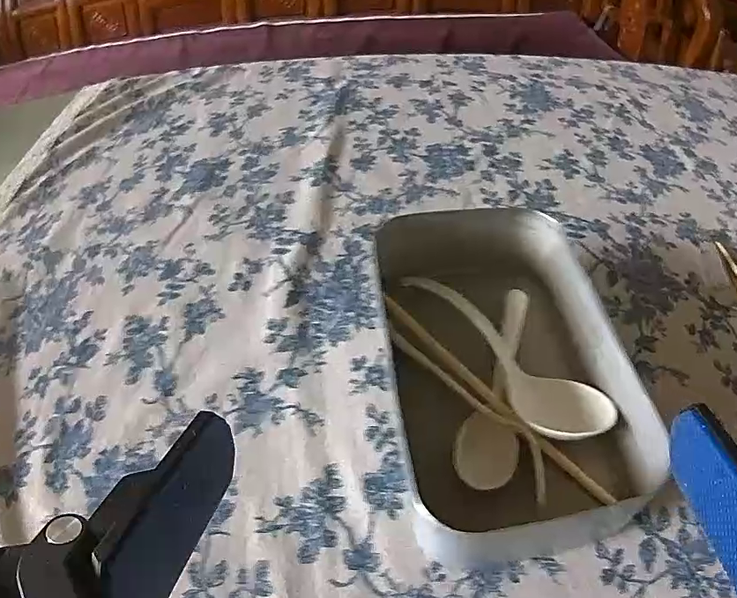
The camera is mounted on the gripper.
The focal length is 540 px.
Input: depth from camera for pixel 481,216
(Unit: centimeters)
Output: 34.6
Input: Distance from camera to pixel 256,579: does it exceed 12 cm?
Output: yes
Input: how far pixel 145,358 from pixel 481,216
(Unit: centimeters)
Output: 24.1
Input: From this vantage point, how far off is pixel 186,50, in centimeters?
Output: 106.0
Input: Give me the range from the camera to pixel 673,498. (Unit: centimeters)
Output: 24.9
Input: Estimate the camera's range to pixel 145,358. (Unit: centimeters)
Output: 33.8
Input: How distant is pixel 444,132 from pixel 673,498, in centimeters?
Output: 40.5
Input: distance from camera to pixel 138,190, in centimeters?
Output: 47.3
